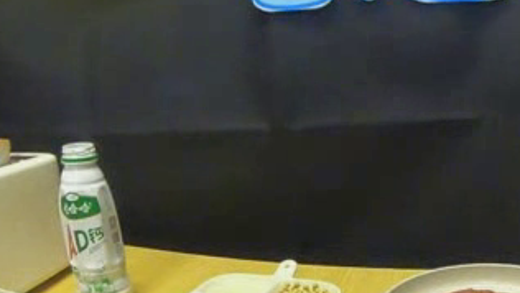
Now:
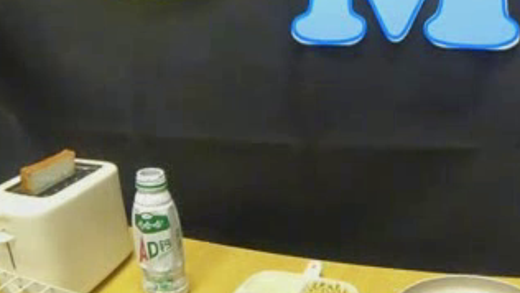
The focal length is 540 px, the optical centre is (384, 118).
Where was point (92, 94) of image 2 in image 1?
[45, 90]
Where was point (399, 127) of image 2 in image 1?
[383, 98]
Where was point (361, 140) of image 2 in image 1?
[340, 118]
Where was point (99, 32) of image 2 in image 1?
[52, 25]
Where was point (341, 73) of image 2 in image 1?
[312, 41]
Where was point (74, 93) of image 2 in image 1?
[27, 91]
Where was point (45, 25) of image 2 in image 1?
out of view
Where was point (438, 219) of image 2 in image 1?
[442, 207]
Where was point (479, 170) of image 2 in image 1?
[484, 143]
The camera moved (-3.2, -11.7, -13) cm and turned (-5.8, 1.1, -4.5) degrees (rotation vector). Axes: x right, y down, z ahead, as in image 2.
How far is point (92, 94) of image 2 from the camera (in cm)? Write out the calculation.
In image 1: (45, 90)
Lens distortion: too large to triangulate
Depth by eye ≈ 83.9 cm
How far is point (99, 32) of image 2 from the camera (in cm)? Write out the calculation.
In image 1: (52, 25)
Lens distortion: too large to triangulate
Depth by eye ≈ 82.1 cm
